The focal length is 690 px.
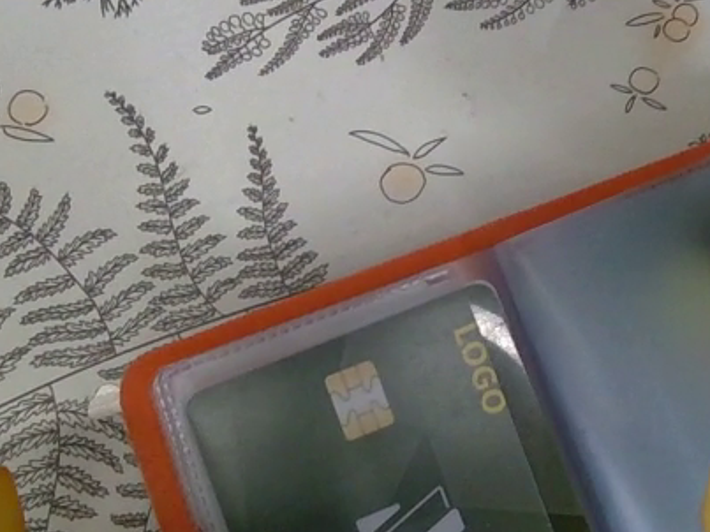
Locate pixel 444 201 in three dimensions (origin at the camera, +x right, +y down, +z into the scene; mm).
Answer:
(17, -12, 131)

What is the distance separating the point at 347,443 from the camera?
0.375 ft

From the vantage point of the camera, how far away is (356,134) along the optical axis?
132mm

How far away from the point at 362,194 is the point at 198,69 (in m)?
0.040

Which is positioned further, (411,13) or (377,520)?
(411,13)

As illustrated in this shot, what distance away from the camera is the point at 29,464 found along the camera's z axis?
0.407ft

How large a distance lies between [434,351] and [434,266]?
15mm

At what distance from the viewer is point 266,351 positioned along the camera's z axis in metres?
0.118

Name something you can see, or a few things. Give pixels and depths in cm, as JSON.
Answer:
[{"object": "bare tablecloth", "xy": [309, 81], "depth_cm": 13.2}, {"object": "card holder", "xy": [659, 347], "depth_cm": 11.9}]

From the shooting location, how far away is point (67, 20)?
13.2 cm

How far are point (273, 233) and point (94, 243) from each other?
0.034m

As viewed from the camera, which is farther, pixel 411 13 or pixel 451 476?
pixel 411 13

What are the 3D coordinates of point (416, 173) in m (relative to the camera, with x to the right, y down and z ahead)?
(0.012, -0.018, 0.131)

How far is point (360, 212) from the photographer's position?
130 millimetres

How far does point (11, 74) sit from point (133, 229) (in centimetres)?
3.9

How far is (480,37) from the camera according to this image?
0.134 meters

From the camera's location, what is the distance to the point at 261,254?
12.9cm
